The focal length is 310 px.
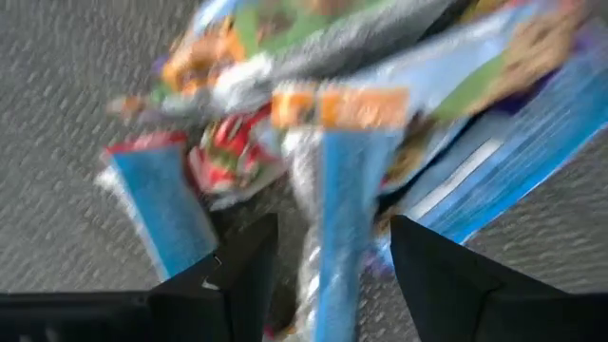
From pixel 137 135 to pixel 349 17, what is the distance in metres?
0.116

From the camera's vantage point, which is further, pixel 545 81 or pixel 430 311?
pixel 545 81

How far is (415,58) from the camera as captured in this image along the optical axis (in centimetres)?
10.7

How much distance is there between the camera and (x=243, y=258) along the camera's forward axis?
0.236 feet

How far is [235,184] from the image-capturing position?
0.131m

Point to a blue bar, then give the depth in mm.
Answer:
[341, 228], 99 mm

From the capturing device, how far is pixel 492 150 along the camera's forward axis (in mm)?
123

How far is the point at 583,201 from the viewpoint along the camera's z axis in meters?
0.143

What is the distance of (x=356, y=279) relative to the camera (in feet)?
0.362

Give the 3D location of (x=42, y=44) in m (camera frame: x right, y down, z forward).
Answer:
(-0.133, -0.065, 0.154)

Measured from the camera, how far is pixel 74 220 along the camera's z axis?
0.156m

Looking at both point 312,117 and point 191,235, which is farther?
point 191,235

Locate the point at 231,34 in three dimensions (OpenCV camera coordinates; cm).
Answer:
(-2.7, -5.0, 10.9)

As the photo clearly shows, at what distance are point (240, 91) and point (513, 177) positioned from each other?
0.111 m

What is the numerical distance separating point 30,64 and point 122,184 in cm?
9.5

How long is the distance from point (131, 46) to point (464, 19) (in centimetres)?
15.1

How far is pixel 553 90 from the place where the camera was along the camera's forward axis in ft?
0.397

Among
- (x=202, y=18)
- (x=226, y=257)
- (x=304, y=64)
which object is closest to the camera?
(x=226, y=257)
